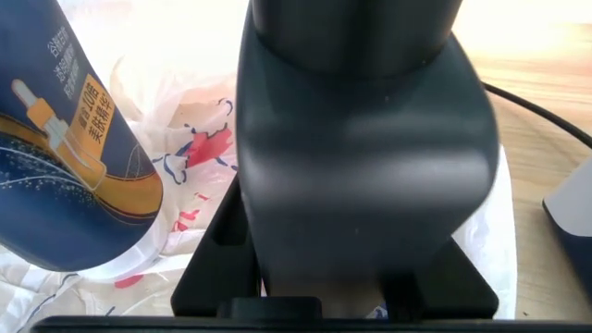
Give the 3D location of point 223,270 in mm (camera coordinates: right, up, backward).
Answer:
(-18, -26, -73)

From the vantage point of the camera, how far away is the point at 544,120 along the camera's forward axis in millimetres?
231

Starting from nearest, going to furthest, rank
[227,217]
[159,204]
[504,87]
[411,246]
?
[411,246] → [227,217] → [159,204] → [504,87]

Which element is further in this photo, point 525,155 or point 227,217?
point 525,155

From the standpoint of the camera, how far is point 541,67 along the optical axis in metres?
0.289

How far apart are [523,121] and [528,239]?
115 millimetres

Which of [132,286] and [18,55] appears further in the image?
[132,286]

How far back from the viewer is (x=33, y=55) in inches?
3.30

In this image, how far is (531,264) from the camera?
5.88 inches

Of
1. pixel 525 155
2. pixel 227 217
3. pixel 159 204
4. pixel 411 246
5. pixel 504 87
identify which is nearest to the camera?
pixel 411 246

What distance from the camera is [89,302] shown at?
0.139m

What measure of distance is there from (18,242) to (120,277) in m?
0.056

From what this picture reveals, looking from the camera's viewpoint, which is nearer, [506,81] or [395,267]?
[395,267]

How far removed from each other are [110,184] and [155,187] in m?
0.029

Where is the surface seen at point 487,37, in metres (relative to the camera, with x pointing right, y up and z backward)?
(0.211, 0.142, -0.328)

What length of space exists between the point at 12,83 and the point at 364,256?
0.323 ft

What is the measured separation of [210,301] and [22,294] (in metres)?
0.131

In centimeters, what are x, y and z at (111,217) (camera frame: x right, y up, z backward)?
(-7.0, -2.0, -11.3)

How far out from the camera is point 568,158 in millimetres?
202

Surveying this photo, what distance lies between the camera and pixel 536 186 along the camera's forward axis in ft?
0.605

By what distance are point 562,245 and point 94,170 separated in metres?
0.220

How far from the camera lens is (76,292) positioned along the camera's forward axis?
0.463 feet

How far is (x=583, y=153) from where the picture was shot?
0.678 feet
